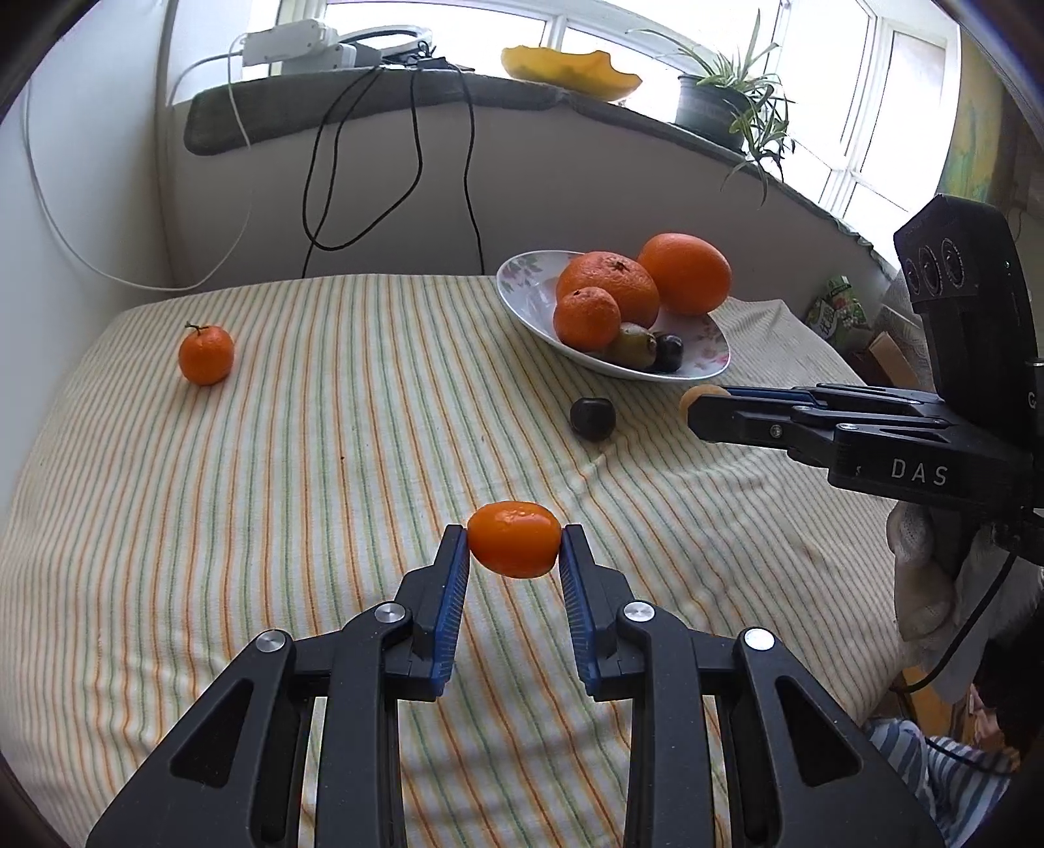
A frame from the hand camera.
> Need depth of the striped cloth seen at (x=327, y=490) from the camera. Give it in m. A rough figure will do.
0.16
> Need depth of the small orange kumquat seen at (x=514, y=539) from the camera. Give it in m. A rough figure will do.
0.11
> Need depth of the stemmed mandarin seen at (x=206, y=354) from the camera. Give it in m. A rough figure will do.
0.18
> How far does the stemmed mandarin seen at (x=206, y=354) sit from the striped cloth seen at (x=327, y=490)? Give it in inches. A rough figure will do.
5
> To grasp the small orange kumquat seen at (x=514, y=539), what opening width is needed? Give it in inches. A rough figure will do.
1
